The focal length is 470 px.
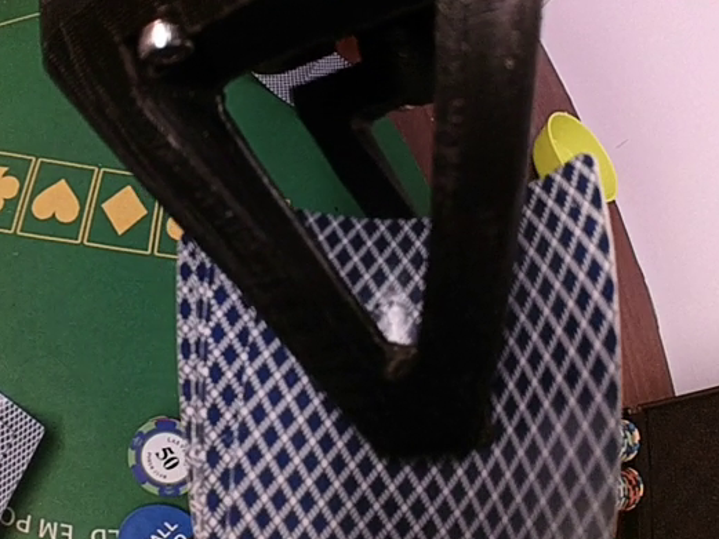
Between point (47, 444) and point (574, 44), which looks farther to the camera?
point (574, 44)

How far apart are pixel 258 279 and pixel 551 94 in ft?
2.115

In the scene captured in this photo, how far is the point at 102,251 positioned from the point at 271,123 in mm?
162

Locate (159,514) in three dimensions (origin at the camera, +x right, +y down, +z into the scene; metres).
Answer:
(-0.106, 0.132, 0.212)

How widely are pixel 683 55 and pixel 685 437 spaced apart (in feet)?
1.510

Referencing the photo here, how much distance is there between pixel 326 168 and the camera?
0.351 m

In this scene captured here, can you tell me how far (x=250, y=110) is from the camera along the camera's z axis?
341 millimetres

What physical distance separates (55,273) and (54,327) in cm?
3.2

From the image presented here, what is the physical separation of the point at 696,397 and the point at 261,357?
16.61 inches

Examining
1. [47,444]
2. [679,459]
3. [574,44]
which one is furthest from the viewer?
[574,44]

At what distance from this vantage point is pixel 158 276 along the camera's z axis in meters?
0.264

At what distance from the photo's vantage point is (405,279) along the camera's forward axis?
72 mm

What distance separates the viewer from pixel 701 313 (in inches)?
17.76

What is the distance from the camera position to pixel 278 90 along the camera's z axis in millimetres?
358

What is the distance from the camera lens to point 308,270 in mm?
60

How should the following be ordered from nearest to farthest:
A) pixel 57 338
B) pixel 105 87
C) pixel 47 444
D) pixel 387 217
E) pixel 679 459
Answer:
pixel 105 87, pixel 387 217, pixel 47 444, pixel 57 338, pixel 679 459

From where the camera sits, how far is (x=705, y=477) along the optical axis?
0.302 m

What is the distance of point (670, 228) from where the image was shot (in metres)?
0.493

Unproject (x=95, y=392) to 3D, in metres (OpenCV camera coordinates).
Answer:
(-0.144, 0.069, 0.224)

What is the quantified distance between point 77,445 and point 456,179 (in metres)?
0.249

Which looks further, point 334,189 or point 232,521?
point 334,189

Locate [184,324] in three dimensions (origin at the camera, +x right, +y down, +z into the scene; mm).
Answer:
(-25, 8, 64)

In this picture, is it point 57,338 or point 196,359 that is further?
point 57,338
